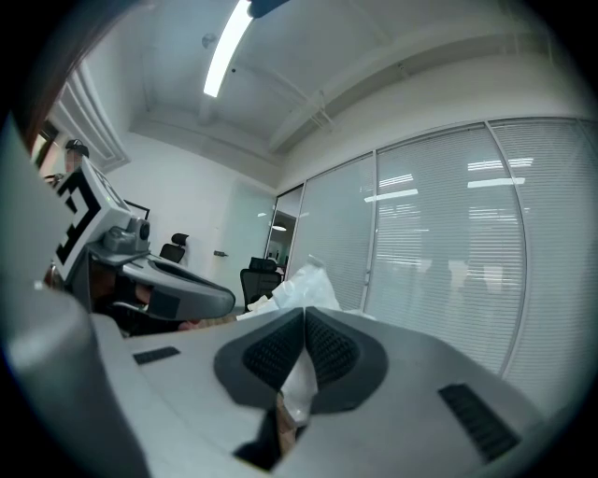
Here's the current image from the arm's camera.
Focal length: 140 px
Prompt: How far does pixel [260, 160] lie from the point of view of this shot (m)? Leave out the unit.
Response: 2.59

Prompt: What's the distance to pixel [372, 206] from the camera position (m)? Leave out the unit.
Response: 1.14

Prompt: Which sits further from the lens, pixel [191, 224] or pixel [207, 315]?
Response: pixel [191, 224]

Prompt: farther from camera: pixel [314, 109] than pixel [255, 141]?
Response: No

